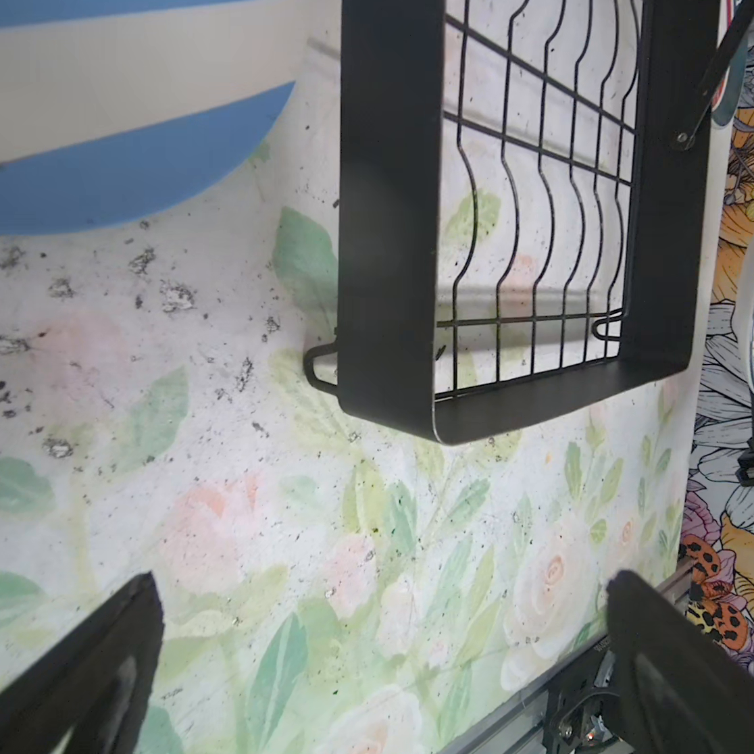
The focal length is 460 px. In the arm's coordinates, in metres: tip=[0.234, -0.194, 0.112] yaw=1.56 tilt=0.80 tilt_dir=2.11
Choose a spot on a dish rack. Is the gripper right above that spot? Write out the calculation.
Dish rack: at (545, 96)
Spot straight below the gripper: (201, 470)
Gap right in the image ≈ 0.211 m
Gap up in the image ≈ 0.177 m
Image right, in the arm's axes = (cos(yaw), sin(yaw)) = (cos(1.56), sin(1.56)) = (0.011, 1.000)
Image up, in the arm's axes = (-sin(yaw), cos(yaw)) = (-1.000, 0.011)
Move = gap right × image right + gap up × image up = 0.211 × (0.011, 1.000) + 0.177 × (-1.000, 0.011) = (-0.175, 0.213) m
Target = tip + move = (0.234, -0.194) + (-0.175, 0.213) = (0.059, 0.019) m
Distance to move = √((-0.175)² + 0.213²) = 0.276 m
Lined up (within 0.02 m)? 0.276 ≥ 0.02, so no
